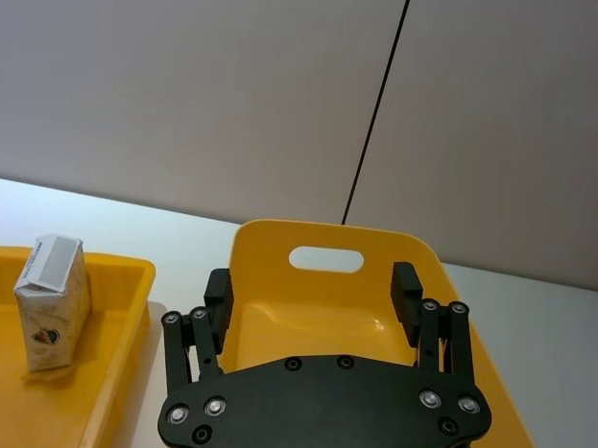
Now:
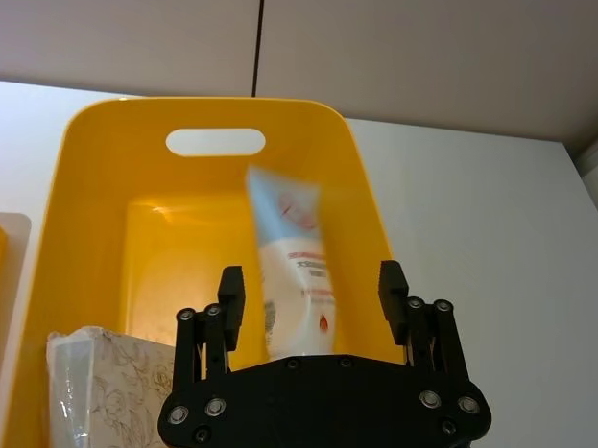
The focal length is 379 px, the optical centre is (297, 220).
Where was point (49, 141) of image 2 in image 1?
[184, 252]
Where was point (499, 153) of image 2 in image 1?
[552, 296]
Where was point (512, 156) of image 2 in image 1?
[565, 300]
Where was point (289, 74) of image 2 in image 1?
[370, 218]
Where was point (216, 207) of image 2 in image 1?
[312, 316]
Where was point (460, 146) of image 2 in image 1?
[515, 287]
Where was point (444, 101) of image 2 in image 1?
[498, 248]
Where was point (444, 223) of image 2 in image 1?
[511, 352]
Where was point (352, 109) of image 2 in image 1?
hidden
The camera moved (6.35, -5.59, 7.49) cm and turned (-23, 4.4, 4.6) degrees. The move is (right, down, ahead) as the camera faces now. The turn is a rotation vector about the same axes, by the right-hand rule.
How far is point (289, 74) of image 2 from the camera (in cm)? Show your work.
Match in image 1: (370, 218)
Lens distortion: small
Without the rotation = (370, 218) rotated by (23, -4.4, -4.6) degrees = (338, 52)
Shift in x = 338 − 289 = 49 px
Pixels from centre = 338 − 297 = 41 px
Depth = (focal length × move right − pixels from centre × move ahead) / shift = (379 × 6.35 − 41 × 7.49) / 49 = (2406.65 − 307.09) / 49 = 2099.56 / 49 = 42.8 cm
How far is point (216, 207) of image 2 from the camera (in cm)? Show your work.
Match in image 1: (312, 316)
Lens distortion: small
Without the rotation = (312, 316) rotated by (23, -4.4, -4.6) degrees = (284, 161)
Shift in x = 284 − 216 = 68 px
Pixels from centre = 284 − 297 = -13 px
Depth = (focal length × move right − pixels from centre × move ahead) / shift = (379 × 6.35 − (-13) × 7.49) / 68 = (2406.65 − (-97.37)) / 68 = 2504.02 / 68 = 36.8 cm
